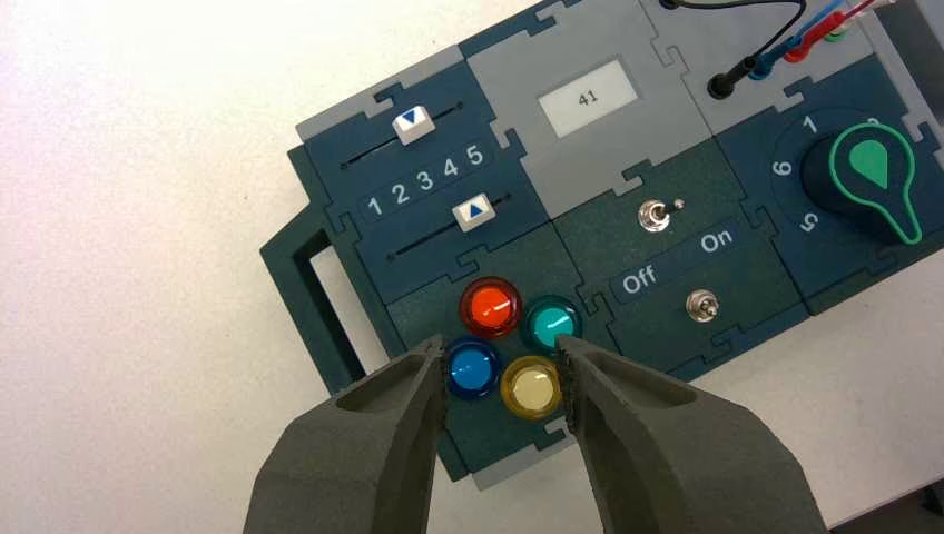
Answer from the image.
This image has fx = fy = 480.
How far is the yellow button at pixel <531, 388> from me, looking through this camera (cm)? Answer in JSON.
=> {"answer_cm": 24.7}
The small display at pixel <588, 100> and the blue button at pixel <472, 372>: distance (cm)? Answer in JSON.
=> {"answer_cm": 15.8}
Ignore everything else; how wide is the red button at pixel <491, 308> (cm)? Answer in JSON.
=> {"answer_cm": 3.2}
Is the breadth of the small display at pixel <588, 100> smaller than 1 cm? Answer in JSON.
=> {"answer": false}
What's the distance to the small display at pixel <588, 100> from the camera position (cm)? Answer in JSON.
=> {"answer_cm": 26.2}
